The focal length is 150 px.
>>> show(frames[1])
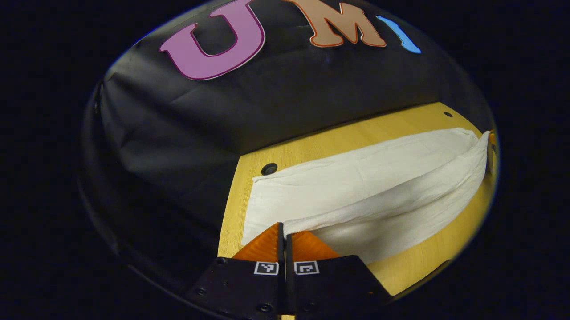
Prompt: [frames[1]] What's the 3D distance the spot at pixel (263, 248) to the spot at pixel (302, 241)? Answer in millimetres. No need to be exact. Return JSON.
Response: {"estimate_mm": 32}

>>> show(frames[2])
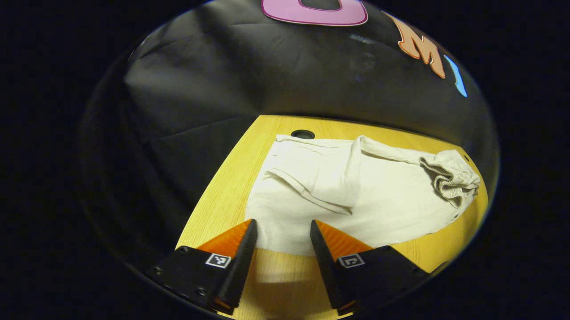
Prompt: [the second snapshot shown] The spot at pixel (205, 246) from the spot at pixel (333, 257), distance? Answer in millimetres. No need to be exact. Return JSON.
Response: {"estimate_mm": 82}

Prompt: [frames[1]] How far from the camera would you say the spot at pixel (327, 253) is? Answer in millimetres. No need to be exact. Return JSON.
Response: {"estimate_mm": 78}

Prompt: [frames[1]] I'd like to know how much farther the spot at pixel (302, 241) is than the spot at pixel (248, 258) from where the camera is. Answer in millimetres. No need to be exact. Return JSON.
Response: {"estimate_mm": 26}

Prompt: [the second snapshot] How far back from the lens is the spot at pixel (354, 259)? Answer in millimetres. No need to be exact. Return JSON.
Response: {"estimate_mm": 51}

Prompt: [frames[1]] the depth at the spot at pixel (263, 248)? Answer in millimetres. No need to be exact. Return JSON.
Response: {"estimate_mm": 88}

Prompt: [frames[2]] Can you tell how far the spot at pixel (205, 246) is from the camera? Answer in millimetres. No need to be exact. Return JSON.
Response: {"estimate_mm": 68}

